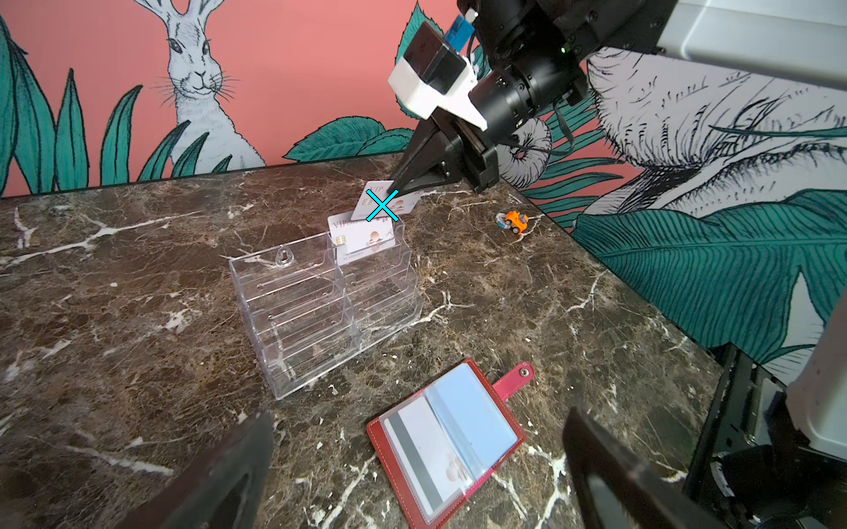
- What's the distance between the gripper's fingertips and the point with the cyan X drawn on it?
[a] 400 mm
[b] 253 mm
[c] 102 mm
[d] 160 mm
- b
